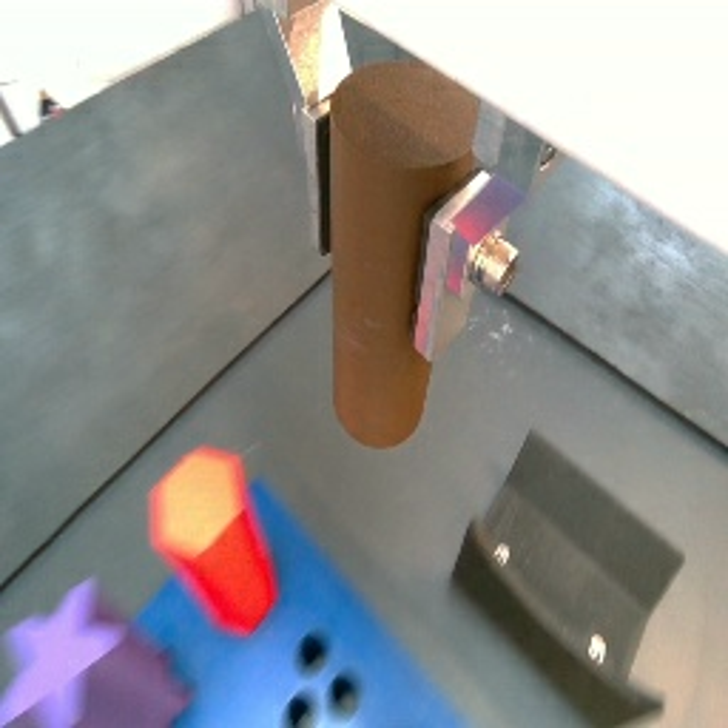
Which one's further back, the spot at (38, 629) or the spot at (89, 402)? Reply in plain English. The spot at (89, 402) is deeper.
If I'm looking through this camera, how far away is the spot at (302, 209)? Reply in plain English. Close to 476 mm.
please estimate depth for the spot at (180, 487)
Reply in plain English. Close to 212 mm.
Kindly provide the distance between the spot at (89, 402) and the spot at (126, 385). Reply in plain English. roughly 30 mm
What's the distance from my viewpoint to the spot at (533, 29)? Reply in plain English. Close to 65 mm.
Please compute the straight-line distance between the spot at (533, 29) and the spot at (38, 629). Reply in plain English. Just about 230 mm.
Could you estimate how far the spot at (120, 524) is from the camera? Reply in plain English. Its depth is about 364 mm.
